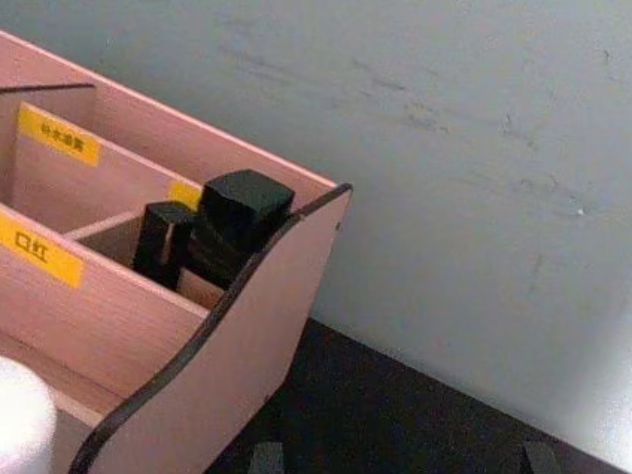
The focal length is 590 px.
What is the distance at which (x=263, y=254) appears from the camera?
24.0 cm

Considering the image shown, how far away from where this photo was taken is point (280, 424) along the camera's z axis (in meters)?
0.340

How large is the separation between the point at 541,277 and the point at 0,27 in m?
0.457

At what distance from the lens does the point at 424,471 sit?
336 mm

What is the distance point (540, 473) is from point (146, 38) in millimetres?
412

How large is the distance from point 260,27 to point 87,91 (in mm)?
125

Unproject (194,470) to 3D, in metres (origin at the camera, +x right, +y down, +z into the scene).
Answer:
(-0.058, 0.112, 0.280)

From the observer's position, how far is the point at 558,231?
37.6 centimetres

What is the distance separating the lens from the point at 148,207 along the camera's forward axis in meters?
0.263

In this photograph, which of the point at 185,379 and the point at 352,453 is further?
the point at 352,453

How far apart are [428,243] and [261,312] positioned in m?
0.181

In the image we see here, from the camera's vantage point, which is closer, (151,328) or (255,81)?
(151,328)

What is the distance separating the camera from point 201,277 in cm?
25.3

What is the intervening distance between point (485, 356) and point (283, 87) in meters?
0.242

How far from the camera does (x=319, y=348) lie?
0.420m

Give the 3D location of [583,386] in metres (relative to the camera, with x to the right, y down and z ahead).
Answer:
(0.191, 0.107, 0.397)

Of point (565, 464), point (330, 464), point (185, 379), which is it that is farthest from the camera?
point (565, 464)

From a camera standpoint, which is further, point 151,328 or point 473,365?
point 473,365

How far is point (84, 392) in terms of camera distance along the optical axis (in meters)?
0.260

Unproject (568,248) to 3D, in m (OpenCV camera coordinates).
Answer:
(0.168, 0.007, 0.376)

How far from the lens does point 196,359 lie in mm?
219

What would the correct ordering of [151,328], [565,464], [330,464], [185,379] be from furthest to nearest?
[565,464], [330,464], [151,328], [185,379]

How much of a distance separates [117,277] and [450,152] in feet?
0.771
